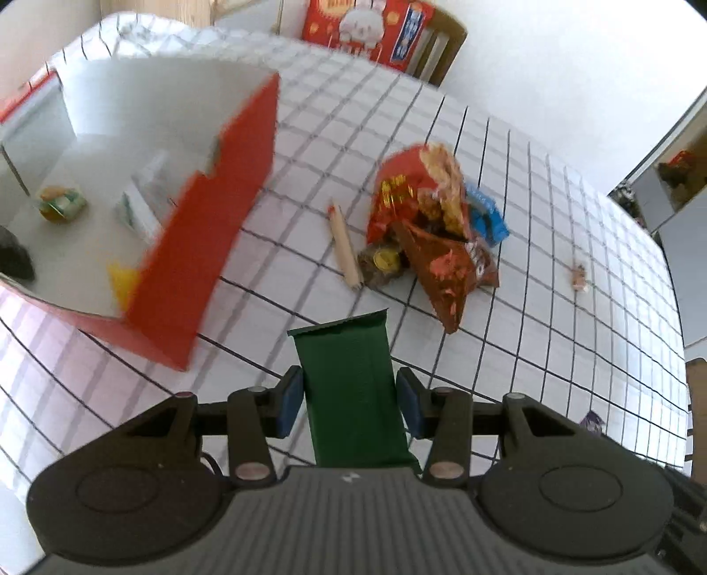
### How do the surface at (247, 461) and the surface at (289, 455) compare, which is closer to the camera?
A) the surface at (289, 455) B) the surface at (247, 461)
B

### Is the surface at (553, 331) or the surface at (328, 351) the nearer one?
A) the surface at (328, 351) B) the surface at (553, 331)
A

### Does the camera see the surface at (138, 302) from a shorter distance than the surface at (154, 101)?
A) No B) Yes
B

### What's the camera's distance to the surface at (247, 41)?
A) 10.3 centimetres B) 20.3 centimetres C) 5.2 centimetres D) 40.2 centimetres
D

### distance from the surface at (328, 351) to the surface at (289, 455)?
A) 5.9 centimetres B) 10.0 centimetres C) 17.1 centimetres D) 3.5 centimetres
B

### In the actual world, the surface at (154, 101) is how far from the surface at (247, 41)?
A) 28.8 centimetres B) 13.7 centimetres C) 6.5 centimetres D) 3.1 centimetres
A

